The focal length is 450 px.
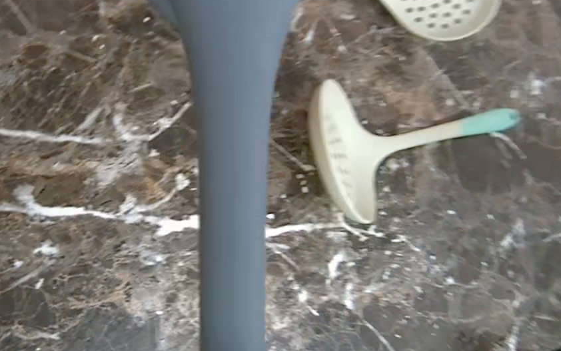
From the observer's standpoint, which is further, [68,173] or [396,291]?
[396,291]

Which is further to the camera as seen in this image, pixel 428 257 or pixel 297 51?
pixel 428 257

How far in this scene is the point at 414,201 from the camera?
0.413 meters

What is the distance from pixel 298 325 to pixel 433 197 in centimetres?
18.3

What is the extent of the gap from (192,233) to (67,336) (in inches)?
3.74

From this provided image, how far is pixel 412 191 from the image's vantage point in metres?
0.415

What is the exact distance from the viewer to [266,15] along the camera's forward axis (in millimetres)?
70

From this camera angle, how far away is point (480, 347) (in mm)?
422

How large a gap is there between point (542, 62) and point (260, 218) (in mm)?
608

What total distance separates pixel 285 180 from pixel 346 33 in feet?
0.486

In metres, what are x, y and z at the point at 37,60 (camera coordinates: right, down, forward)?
(-0.149, -0.066, 0.259)

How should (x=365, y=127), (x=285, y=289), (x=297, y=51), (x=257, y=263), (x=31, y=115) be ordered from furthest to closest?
(x=365, y=127) → (x=297, y=51) → (x=285, y=289) → (x=31, y=115) → (x=257, y=263)

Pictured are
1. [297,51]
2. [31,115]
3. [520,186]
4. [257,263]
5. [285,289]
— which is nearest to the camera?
[257,263]

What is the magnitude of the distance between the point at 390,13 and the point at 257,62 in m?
0.411

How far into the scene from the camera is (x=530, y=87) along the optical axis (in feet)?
1.817

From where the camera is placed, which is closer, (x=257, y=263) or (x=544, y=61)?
(x=257, y=263)

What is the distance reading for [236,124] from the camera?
7.3 cm

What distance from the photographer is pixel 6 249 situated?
0.230 meters

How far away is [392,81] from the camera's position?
430 mm

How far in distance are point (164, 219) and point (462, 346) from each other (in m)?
0.288

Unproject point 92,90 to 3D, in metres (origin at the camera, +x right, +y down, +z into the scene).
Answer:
(-0.121, -0.050, 0.274)

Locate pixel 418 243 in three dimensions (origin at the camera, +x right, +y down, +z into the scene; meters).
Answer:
(0.116, 0.056, 0.406)

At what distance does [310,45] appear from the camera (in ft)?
1.258
